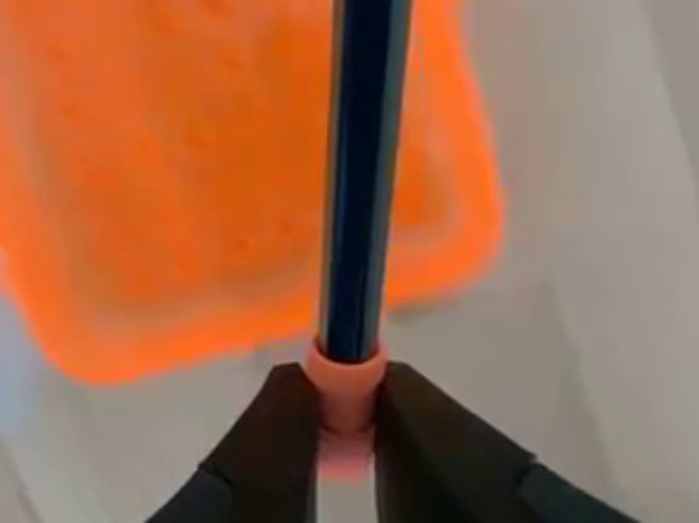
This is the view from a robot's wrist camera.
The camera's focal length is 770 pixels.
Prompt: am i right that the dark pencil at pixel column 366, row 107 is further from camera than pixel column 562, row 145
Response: no

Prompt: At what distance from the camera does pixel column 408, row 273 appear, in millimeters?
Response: 231 mm, roughly.

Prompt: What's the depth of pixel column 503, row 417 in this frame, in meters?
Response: It's roughly 0.248 m from the lens.

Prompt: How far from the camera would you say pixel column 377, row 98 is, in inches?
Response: Pixel column 377, row 98 sits about 3.1 in away.

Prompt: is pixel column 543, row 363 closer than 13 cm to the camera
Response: no

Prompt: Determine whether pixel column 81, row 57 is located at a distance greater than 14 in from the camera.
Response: no

